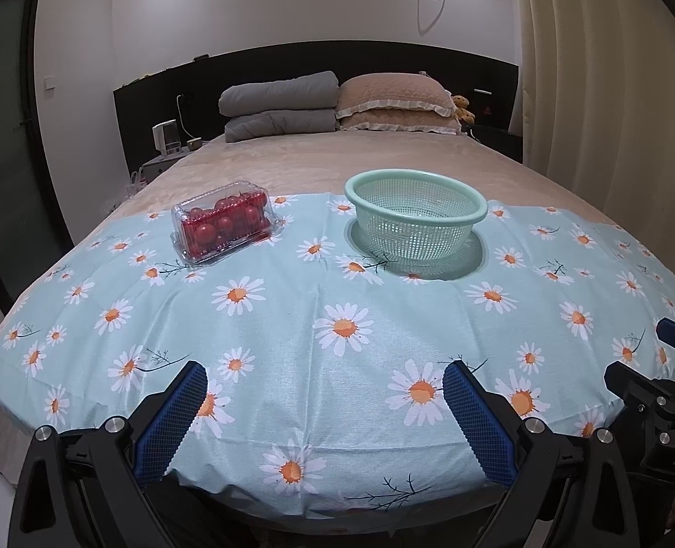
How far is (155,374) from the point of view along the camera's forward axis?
243 mm

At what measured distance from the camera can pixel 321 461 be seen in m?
0.20

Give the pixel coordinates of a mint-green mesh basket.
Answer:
(415, 214)

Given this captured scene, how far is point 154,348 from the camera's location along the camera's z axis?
26.7cm

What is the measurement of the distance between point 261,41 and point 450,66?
1.27 metres

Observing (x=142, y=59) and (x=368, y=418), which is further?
(x=142, y=59)

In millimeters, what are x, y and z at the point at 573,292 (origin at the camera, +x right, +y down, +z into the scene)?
(339, 23, 321)

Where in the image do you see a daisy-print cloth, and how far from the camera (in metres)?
(324, 333), 0.285 metres

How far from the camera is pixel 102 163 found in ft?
4.97

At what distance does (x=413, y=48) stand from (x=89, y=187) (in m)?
2.37

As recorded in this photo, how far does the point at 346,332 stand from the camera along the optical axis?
28.7cm

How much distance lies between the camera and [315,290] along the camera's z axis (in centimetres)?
33.4

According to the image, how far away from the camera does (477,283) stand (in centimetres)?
34.5

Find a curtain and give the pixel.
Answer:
(610, 90)

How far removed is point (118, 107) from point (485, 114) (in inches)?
107.88

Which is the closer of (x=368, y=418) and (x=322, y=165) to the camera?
(x=368, y=418)

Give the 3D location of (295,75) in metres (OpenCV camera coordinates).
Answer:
(-0.255, -1.280, 1.566)

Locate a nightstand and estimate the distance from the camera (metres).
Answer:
[167, 157], 1.499 metres

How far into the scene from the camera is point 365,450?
0.20 m

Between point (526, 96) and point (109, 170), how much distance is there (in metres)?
2.93

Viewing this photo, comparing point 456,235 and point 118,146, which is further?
point 118,146
